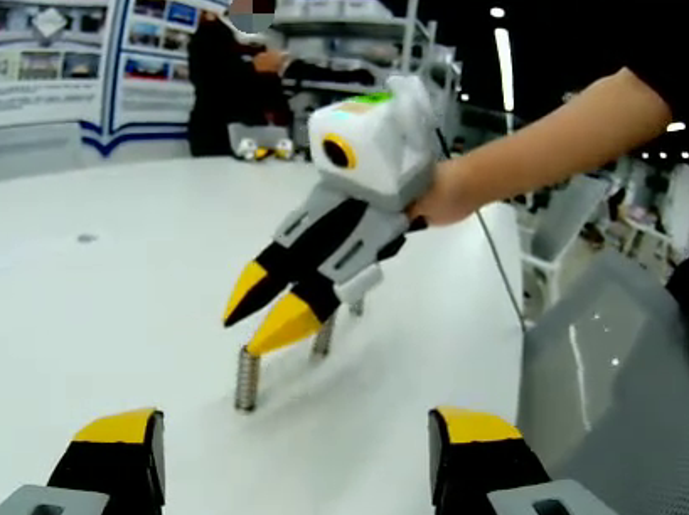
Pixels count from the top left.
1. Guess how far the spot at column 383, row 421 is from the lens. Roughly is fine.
Approx. 27 centimetres
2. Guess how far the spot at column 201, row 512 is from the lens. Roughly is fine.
Approx. 16 centimetres
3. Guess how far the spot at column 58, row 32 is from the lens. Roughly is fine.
Approx. 123 centimetres
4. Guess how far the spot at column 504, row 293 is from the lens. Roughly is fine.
Approx. 56 centimetres
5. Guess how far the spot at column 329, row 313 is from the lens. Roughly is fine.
Approx. 23 centimetres
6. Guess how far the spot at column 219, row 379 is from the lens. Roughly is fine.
Approx. 27 centimetres
